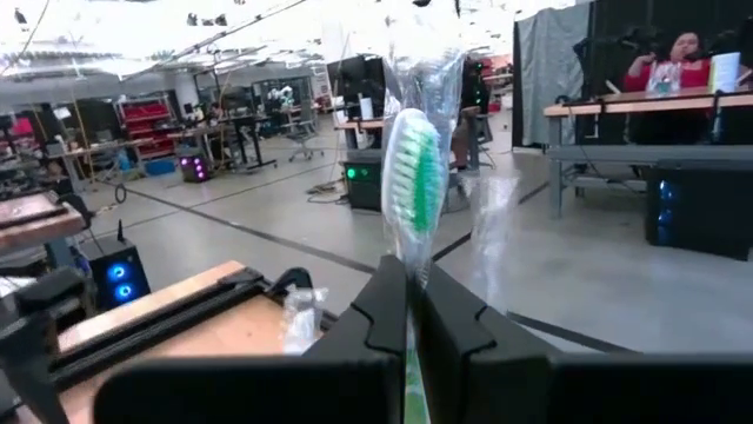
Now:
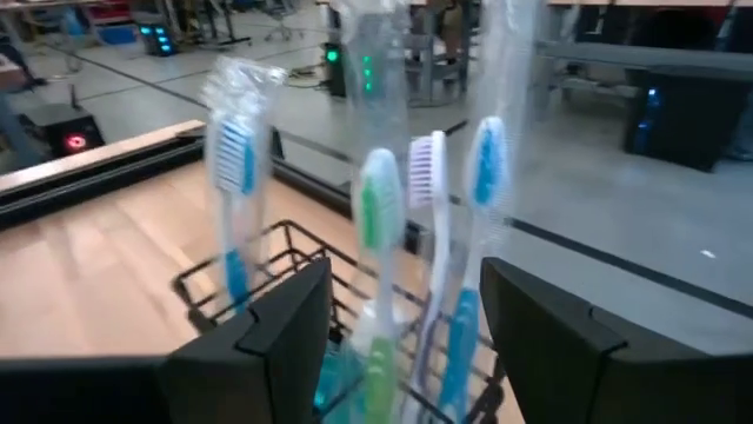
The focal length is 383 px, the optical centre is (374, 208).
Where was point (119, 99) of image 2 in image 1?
[158, 225]
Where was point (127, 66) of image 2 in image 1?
[167, 194]
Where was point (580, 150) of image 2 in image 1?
[603, 245]
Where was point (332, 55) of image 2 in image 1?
[352, 172]
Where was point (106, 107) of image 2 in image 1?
[146, 234]
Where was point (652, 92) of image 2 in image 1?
[663, 185]
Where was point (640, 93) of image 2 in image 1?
[651, 187]
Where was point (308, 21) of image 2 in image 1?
[328, 141]
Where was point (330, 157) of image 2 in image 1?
[352, 269]
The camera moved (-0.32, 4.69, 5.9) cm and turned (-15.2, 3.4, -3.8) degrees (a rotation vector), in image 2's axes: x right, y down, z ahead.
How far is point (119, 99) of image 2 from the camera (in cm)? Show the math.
Same point in image 1: (158, 225)
Lens distortion: small
Corrected for the turn = (158, 225) rotated by (15.2, -3.4, 3.8) degrees = (123, 104)
Disparity in y = 104 - 99 = 5 px, too small to triangulate
Depth ≈ 391.5 cm
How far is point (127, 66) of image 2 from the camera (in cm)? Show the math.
Same point in image 1: (167, 194)
Lens distortion: small
Corrected for the turn = (167, 194) rotated by (15.2, -3.4, 3.8) degrees = (130, 70)
Disparity in y = 70 - 66 = 4 px, too small to triangulate
Depth ≈ 508.5 cm
